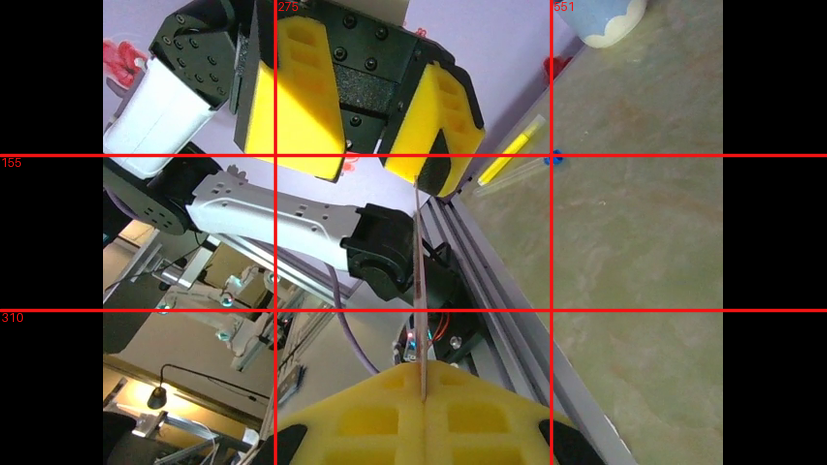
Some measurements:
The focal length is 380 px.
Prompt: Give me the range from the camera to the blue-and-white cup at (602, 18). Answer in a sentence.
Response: I'd estimate 19.3 in.

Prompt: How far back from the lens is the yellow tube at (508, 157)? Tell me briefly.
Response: 22.3 in from the camera.

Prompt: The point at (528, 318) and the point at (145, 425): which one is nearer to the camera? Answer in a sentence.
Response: The closer one is the point at (528, 318).

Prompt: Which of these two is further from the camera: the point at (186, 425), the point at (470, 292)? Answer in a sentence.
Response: It's the point at (186, 425).

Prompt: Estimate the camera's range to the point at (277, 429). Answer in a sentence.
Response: The point at (277, 429) sits about 2.5 in away.

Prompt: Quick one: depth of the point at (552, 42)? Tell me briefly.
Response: Around 26.5 in.

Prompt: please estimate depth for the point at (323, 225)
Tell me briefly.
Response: 15.9 in or so.

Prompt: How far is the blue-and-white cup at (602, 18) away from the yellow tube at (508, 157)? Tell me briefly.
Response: Best guess: 8.4 in.

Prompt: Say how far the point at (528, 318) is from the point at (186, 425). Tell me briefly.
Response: 139.8 in

